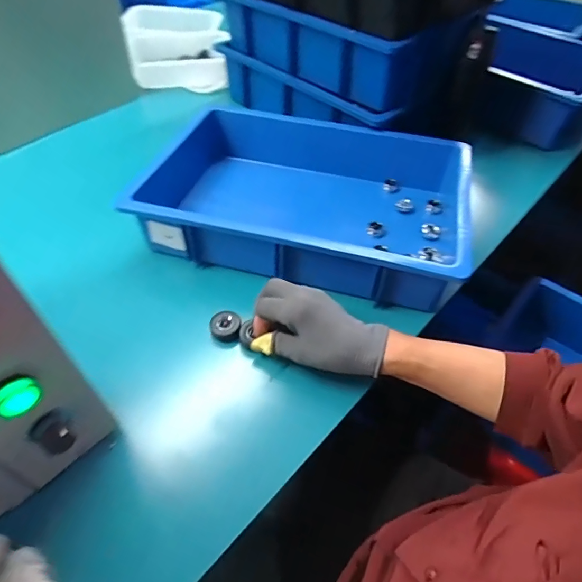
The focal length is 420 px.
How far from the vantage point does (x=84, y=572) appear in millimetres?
343

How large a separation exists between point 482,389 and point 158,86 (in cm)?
92.7

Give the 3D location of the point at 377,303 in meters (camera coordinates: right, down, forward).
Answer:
(0.114, 0.016, 0.552)

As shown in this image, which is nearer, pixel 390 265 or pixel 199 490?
pixel 199 490

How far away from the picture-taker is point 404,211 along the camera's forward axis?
2.193 ft

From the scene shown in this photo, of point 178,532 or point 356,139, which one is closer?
point 178,532

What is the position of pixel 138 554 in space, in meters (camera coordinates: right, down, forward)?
(-0.135, 0.233, 0.371)

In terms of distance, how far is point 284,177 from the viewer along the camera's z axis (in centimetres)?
74.4

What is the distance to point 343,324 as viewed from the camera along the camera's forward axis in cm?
43.9

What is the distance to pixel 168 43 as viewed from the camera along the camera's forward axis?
107.8 cm

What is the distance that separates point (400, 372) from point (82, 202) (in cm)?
53.0

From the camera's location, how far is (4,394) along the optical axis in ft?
0.944

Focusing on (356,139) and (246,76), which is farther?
(246,76)

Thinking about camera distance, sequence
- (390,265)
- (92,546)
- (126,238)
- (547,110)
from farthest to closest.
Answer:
1. (547,110)
2. (126,238)
3. (390,265)
4. (92,546)

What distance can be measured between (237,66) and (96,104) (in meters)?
0.283

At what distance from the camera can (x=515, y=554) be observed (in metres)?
0.281

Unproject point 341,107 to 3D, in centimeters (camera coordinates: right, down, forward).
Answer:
(8.3, -30.4, 69.3)

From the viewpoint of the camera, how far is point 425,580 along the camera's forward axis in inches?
13.36

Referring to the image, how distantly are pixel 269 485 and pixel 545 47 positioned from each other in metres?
0.955

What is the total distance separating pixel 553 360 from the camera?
0.441 meters

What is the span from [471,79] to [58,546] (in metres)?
0.856

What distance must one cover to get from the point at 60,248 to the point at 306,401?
18.37 inches

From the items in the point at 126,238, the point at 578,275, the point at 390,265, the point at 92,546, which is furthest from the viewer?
the point at 578,275
